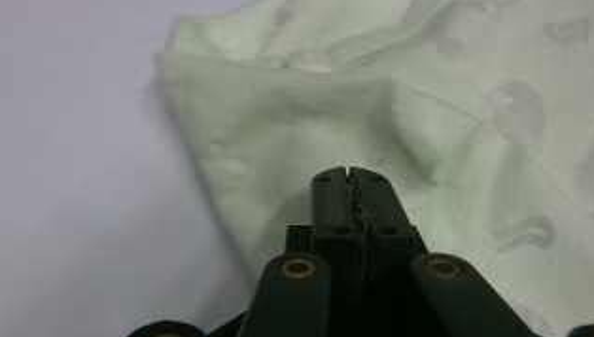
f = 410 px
The distance between the lens and the surface at (76,70) is 15 cm.
The distance between the lens and the surface at (318,82) is 12 cm.
The distance between the lens and the surface at (415,112) is 11 cm.
The distance between the lens and the surface at (59,112) is 14 cm.
